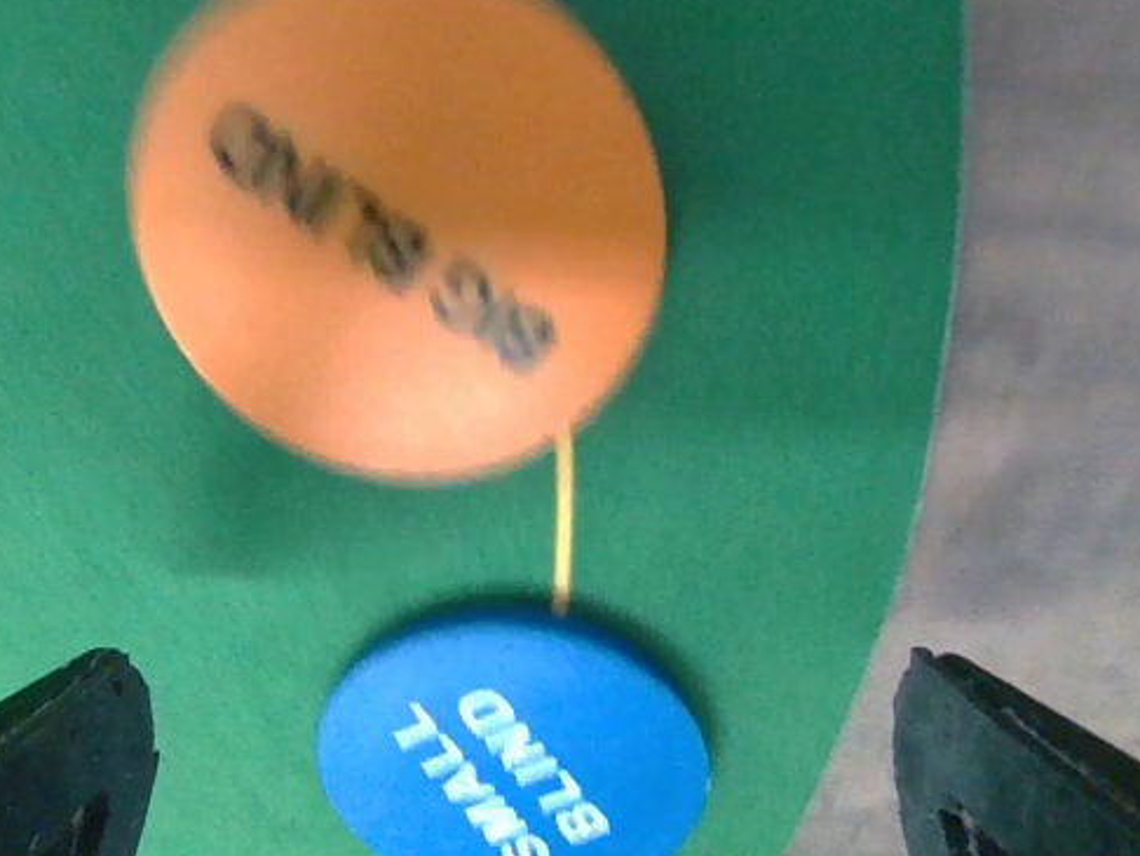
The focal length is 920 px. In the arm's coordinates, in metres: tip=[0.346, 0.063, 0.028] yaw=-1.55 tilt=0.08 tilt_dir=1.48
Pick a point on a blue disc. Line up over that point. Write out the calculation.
Blue disc: pixel (510, 753)
Spot straight below the gripper: (530, 646)
Error right in the image ≈ -0.002 m
Error up in the image ≈ -0.017 m
Image right, in the arm's axes = (cos(yaw), sin(yaw)) = (cos(-1.55), sin(-1.55)) = (0.021, -1.000)
Image up, in the arm's axes = (-sin(yaw), cos(yaw)) = (1.000, 0.021)
Move = error right × image right + error up × image up = -0.002 × (0.021, -1.000) + (-0.017) × (1.000, 0.021) = (-0.017, 0.002) m
New position = tip + move = (0.346, 0.063) + (-0.017, 0.002) = (0.329, 0.065) m
Length of the move = √((-0.017)² + 0.002²) = 0.017 m
Lined up before the move (within 0.02 m)? 0.017 < 0.02, so yes
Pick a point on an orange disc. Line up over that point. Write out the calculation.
Orange disc: pixel (397, 200)
Spot straight below the gripper: (530, 646)
Error right in the image ≈ -0.012 m
Error up in the image ≈ 0.051 m
Image right, in the arm's axes = (cos(yaw), sin(yaw)) = (cos(-1.55), sin(-1.55)) = (0.021, -1.000)
Image up, in the arm's axes = (-sin(yaw), cos(yaw)) = (1.000, 0.021)
Move = error right × image right + error up × image up = -0.012 × (0.021, -1.000) + 0.051 × (1.000, 0.021) = (0.051, 0.013) m
New position = tip + move = (0.346, 0.063) + (0.051, 0.013) = (0.397, 0.076) m
Length of the move = √(0.051² + 0.013²) = 0.053 m
Lined up before the move (within 0.02 m)? 0.053 ≥ 0.02, so no
